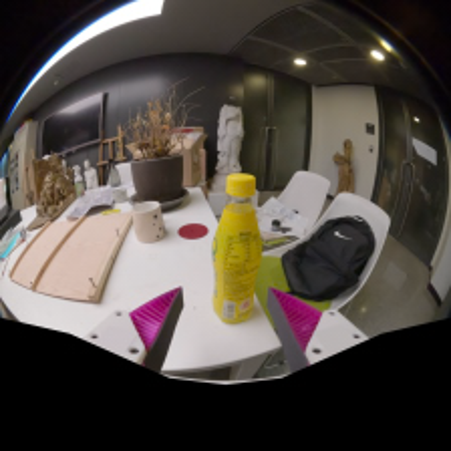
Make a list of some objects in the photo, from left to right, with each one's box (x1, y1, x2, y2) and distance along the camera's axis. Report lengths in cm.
1. white statue: [85, 159, 99, 189], 200.6 cm
2. white chair: [115, 163, 133, 187], 180.2 cm
3. dark plant pot: [131, 155, 183, 201], 61.7 cm
4. white spotted mug: [133, 201, 165, 244], 43.5 cm
5. cardboard box: [171, 127, 207, 187], 86.2 cm
6. red round coaster: [177, 223, 209, 240], 52.8 cm
7. yellow bottle: [211, 173, 262, 324], 19.2 cm
8. white statue: [215, 105, 244, 175], 217.9 cm
9. white chair: [266, 193, 391, 310], 76.3 cm
10. white chair: [278, 171, 330, 234], 121.3 cm
11. black backpack: [282, 215, 374, 300], 60.9 cm
12. brown wooden sculpture: [332, 139, 354, 195], 255.9 cm

